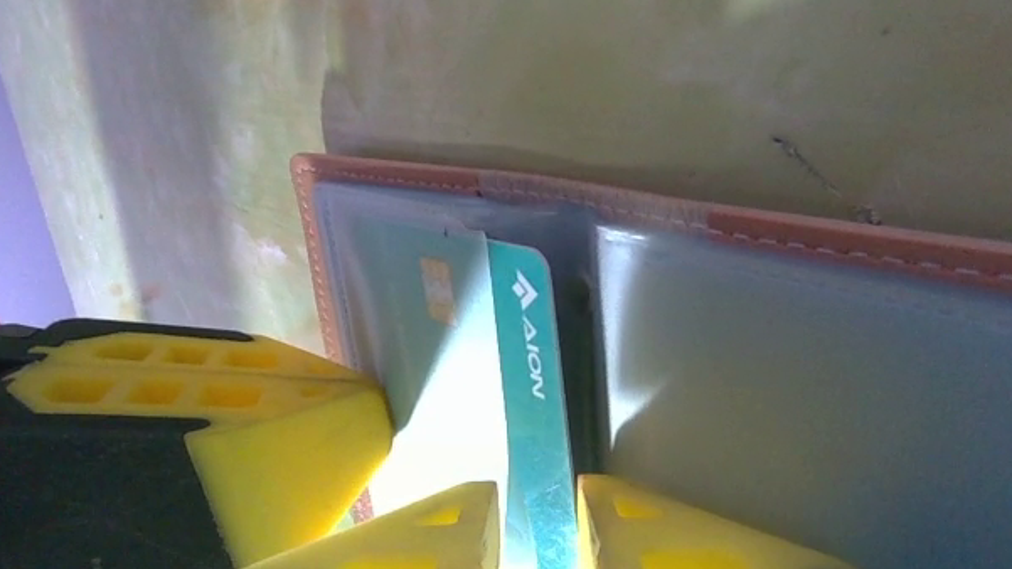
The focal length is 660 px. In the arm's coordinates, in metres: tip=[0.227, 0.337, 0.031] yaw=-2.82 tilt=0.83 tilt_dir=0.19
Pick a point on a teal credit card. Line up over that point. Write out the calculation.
Teal credit card: at (531, 339)
Spot straight below the gripper: (566, 490)
Gap right in the image ≈ -0.007 m
Gap up in the image ≈ 0.022 m
Image right, in the arm's axes = (cos(yaw), sin(yaw)) = (cos(-2.82), sin(-2.82)) = (-0.949, -0.316)
Image up, in the arm's axes = (-sin(yaw), cos(yaw)) = (0.316, -0.949)
Move = gap right × image right + gap up × image up = -0.007 × (-0.949, -0.316) + 0.022 × (0.316, -0.949) = (0.014, -0.019) m
Goal = tip + move = (0.227, 0.337) + (0.014, -0.019) = (0.241, 0.318) m
Length of the move = √(0.014² + (-0.019)²) = 0.024 m
Lined up already (within 0.02 m)? 0.024 ≥ 0.02, so no
